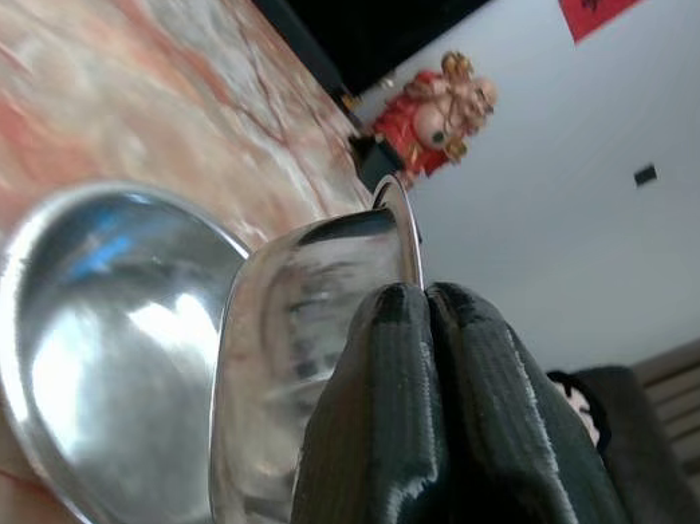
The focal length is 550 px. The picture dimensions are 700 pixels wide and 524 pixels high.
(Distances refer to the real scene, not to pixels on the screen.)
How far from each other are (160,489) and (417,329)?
0.586 ft

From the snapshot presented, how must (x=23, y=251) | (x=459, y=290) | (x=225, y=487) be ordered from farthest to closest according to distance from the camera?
1. (x=23, y=251)
2. (x=225, y=487)
3. (x=459, y=290)

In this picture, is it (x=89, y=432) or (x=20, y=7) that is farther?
(x=20, y=7)

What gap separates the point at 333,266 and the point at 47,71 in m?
0.258

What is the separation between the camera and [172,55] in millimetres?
456

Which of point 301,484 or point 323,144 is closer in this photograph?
point 301,484

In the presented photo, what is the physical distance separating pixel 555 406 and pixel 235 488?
96mm

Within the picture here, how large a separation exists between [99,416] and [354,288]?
0.130 metres

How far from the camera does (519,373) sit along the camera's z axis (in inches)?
2.60

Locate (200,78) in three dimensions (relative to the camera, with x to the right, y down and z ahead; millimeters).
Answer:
(-132, -162, 481)

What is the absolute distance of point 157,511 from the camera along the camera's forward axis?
0.203 metres

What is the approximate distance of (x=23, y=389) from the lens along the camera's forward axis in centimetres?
15.4

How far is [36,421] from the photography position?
0.156 m

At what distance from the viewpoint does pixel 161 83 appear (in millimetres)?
413

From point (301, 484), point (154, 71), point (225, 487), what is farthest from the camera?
point (154, 71)

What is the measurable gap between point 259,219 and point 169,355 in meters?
0.200

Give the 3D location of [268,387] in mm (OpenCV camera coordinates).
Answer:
(-20, 31, 134)

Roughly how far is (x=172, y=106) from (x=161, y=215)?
7.72 inches

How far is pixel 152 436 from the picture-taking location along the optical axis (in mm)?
223

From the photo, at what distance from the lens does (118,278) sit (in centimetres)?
23.8

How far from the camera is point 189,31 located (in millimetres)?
516

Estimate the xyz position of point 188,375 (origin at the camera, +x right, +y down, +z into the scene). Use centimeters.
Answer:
(-7.5, 5.3, 25.4)
